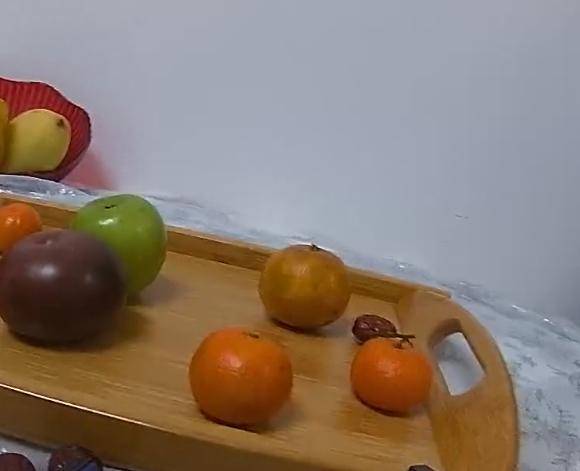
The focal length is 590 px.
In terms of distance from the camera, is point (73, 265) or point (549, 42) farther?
point (549, 42)

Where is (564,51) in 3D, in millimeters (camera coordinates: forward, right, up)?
(708, 369, 260)

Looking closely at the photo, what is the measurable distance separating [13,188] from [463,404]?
17.75 inches

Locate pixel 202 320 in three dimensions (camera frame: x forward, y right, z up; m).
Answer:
(0.329, -0.050, -0.048)

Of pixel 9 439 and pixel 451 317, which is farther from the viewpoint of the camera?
pixel 451 317

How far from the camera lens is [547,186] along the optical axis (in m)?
0.74

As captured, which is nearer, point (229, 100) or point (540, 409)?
point (540, 409)

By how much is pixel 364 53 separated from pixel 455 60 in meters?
0.12

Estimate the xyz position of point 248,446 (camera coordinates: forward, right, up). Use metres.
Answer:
(0.192, -0.014, -0.072)

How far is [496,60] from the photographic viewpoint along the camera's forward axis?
72.1cm

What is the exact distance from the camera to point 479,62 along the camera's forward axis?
0.72 meters

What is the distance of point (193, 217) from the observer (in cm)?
67.2

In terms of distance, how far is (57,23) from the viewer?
2.475 feet

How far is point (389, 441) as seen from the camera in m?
0.25

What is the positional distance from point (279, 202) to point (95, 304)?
0.53m

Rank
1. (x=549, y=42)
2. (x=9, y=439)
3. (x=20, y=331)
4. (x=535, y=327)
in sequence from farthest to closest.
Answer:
(x=549, y=42)
(x=535, y=327)
(x=20, y=331)
(x=9, y=439)

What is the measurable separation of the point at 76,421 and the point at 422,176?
2.090 feet

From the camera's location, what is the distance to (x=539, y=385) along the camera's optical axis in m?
0.38

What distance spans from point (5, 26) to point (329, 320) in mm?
709

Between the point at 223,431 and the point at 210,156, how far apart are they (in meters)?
0.61

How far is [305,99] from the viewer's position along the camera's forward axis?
2.470ft

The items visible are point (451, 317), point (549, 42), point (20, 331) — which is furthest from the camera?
point (549, 42)

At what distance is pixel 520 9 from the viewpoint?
0.70 m
